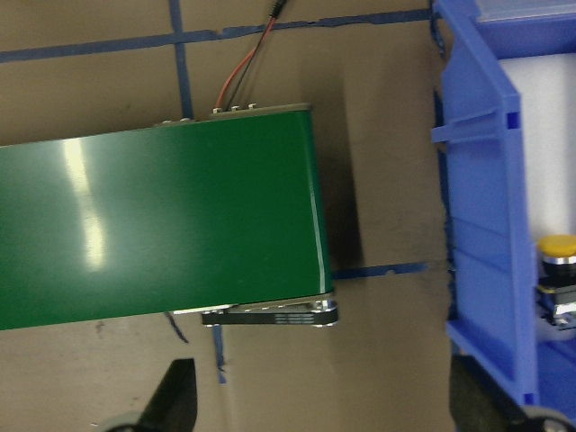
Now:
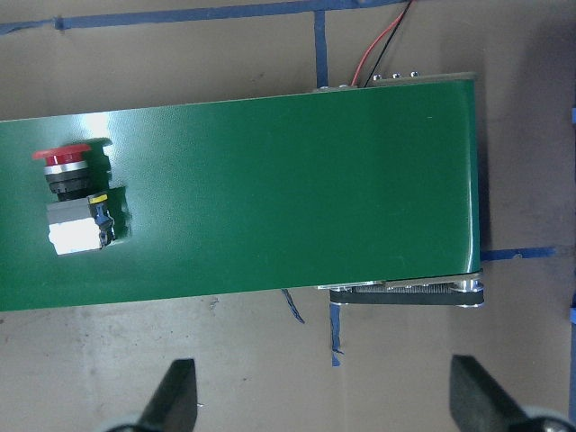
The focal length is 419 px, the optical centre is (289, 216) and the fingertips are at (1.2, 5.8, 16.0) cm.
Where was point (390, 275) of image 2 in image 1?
[237, 299]
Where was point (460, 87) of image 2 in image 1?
[296, 118]
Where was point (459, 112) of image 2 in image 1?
[295, 141]
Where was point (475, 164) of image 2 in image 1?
[320, 191]
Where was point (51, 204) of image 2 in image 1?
out of view
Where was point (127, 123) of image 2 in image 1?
out of view
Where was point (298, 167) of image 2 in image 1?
[142, 200]
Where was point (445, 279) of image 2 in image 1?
[297, 300]
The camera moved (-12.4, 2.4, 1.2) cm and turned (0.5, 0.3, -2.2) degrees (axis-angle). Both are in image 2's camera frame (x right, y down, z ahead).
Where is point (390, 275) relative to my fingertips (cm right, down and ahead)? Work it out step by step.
Match in image 1: (237, 299)
Lens distortion: small
With the camera's turn undone = (237, 299) rotated by (-0.5, -0.3, 2.2) degrees = (231, 301)
Disparity in x = 231 - 390 = -159 px
Pixels from centre = 231 - 289 = -58 px
Depth = (focal length * move right - pixels from centre * move ahead) / disparity = (419 * (-12.4) - (-58) * 1.2) / (-159) = (-5195.6 - (-69.6)) / (-159) = -5126 / (-159) = 32.2 cm
Right of the camera = (x - centre x) * depth / focal length = (390 - 289) * 32.2 / 419 = 7.8 cm
Down from the camera = (y - centre y) * depth / focal length = (275 - 216) * 32.2 / 419 = 4.5 cm
From the fingertips = (right, down, depth) - fingertips = (7.8, 4.5, 32.2) - (1.2, 5.8, 16.0) = (6.6, -1.3, 16.2) cm
Between the fingers? no
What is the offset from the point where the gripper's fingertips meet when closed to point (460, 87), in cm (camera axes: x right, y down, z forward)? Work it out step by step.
Match in image 1: (296, 118)
Lens distortion: small
With the camera's turn undone = (296, 118) rotated by (-0.5, -0.3, 2.2) degrees = (297, 122)
Disparity in x = 297 - 460 = -163 px
Pixels from centre = 297 - 289 = 8 px
Depth = (focal length * move right - pixels from centre * move ahead) / disparity = (419 * (-12.4) - 8 * 1.2) / (-163) = (-5195.6 - 9.6) / (-163) = -5205.2 / (-163) = 31.9 cm
Right of the camera = (x - centre x) * depth / focal length = (460 - 289) * 31.9 / 419 = 13.0 cm
Down from the camera = (y - centre y) * depth / focal length = (87 - 216) * 31.9 / 419 = -9.8 cm
From the fingertips = (right, down, depth) - fingertips = (13.0, -9.8, 31.9) - (1.2, 5.8, 16.0) = (11.8, -15.6, 15.9) cm
Between the fingers? no
